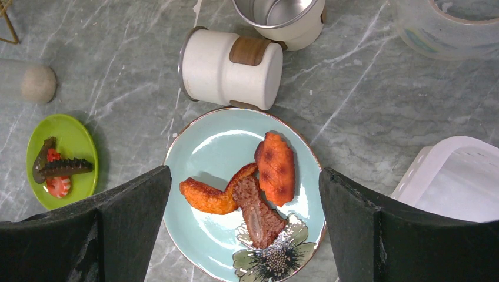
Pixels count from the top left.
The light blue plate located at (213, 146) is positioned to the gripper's left.
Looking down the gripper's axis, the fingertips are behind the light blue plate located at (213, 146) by 105 mm.
